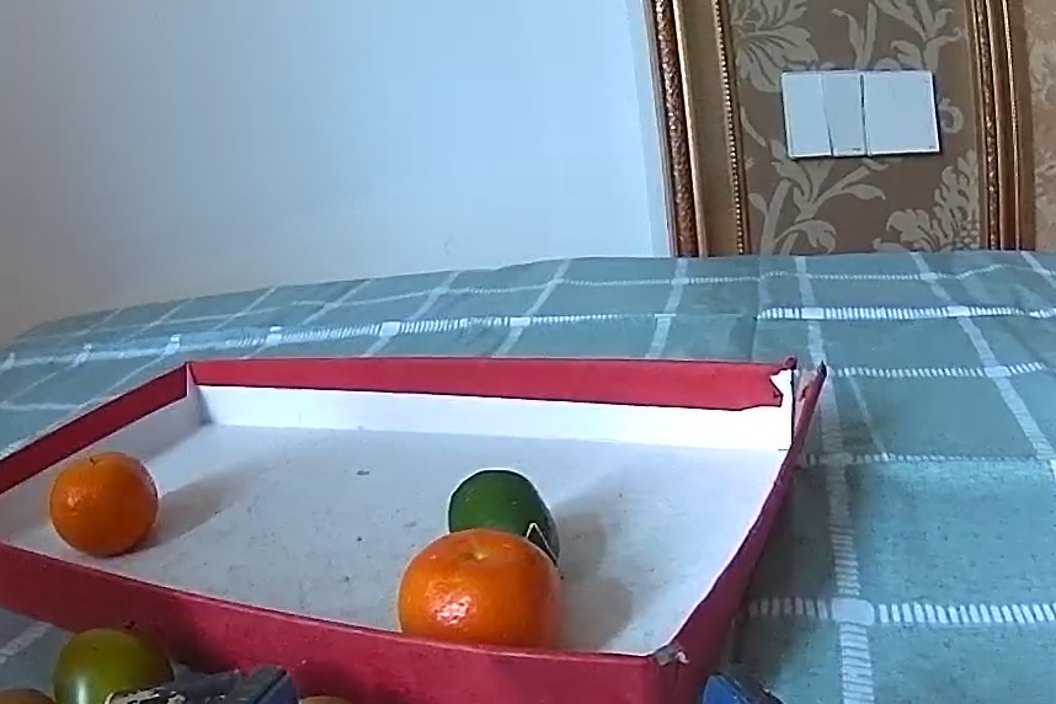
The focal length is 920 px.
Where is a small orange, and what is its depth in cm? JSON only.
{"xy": [480, 586], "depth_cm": 23.4}
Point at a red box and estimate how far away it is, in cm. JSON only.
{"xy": [302, 480], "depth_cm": 38.7}
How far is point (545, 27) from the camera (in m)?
0.904
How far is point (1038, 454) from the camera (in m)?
0.322
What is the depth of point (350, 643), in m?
0.220
